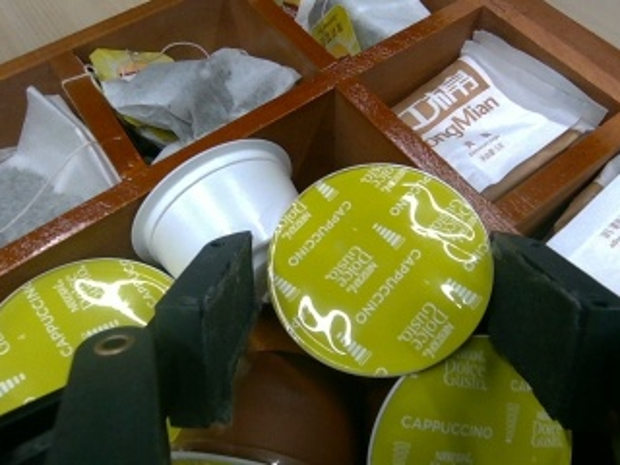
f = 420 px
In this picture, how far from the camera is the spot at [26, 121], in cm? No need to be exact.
Roughly 13 cm
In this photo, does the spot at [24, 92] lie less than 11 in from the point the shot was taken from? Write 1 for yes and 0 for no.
1
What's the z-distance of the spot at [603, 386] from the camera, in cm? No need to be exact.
Roughly 6 cm
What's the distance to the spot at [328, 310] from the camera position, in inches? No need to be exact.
Roughly 4 in
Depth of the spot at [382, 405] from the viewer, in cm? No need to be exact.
Roughly 9 cm
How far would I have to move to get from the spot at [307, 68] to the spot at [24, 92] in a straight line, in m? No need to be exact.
Roughly 0.09 m
